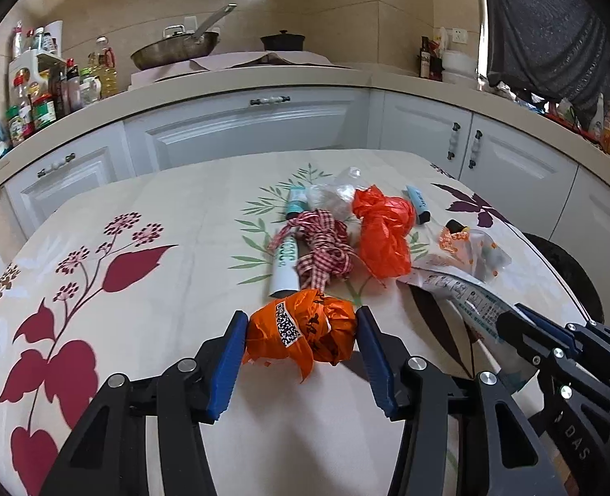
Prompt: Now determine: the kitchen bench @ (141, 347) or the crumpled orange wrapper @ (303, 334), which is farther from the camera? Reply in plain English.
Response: In this photo, of the kitchen bench @ (141, 347) and the crumpled orange wrapper @ (303, 334), the more distant one is the kitchen bench.

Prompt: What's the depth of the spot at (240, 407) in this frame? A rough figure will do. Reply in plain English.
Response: The camera depth at the spot at (240, 407) is 11 centimeters.

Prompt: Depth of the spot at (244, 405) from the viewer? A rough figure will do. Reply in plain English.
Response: The spot at (244, 405) is at a depth of 12 centimeters.

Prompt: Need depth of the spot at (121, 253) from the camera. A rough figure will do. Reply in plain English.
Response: Measured from the camera, the spot at (121, 253) is 22 centimeters away.

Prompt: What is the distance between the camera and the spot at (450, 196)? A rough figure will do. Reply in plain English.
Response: Seen from the camera, the spot at (450, 196) lies at a depth of 31 centimeters.

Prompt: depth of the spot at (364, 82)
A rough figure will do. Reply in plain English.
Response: The spot at (364, 82) has a depth from the camera of 73 centimeters.

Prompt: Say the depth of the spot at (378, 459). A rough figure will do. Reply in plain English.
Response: The z-distance from the camera to the spot at (378, 459) is 9 centimeters.

